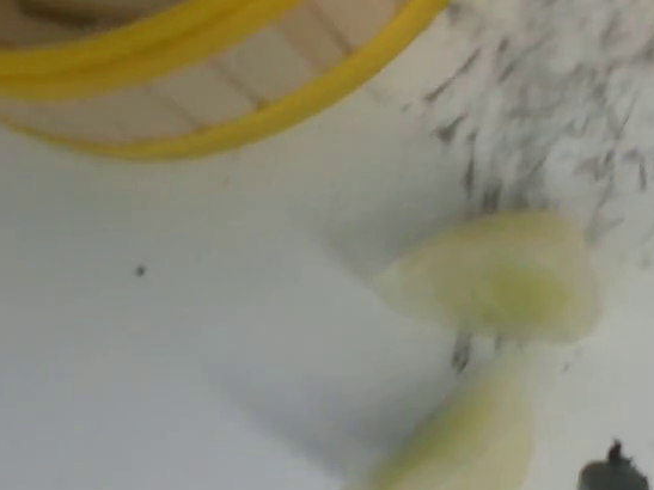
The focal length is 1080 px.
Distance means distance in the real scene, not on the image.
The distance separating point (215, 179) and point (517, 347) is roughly 10 cm.
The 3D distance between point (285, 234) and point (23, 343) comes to 9 cm.
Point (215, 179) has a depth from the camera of 32 cm.
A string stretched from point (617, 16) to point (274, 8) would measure 9 cm.
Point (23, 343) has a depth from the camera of 33 cm.
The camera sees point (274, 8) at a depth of 26 cm.
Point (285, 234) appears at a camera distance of 31 cm.
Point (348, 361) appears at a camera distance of 29 cm.
